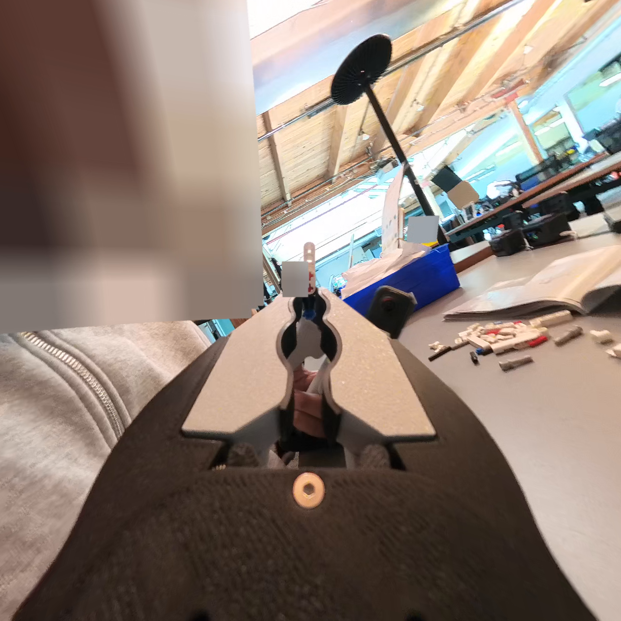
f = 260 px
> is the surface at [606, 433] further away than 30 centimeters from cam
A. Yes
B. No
B
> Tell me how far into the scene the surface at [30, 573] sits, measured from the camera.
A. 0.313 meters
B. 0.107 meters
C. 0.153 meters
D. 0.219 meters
B
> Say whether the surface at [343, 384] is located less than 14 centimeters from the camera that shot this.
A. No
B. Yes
B
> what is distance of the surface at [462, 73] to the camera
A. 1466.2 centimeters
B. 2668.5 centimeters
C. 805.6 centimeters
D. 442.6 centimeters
D
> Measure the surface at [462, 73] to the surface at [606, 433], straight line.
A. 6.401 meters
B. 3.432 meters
A
